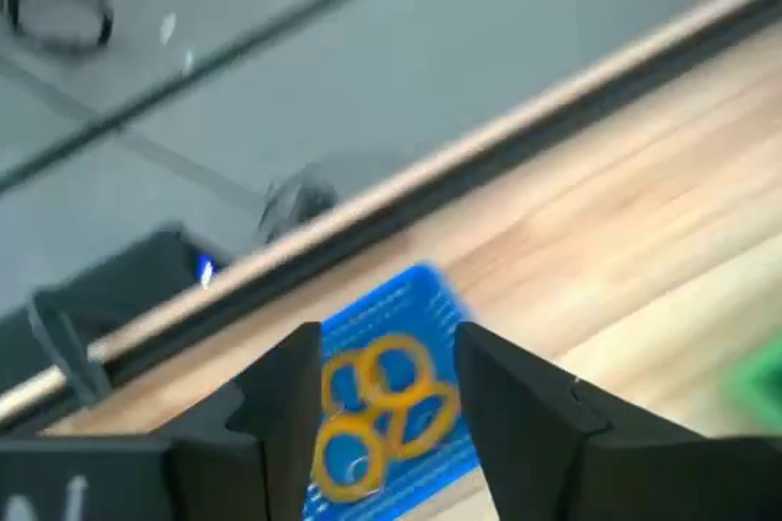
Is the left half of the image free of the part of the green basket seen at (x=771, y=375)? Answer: Yes
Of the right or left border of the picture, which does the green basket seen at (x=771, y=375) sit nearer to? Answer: Right
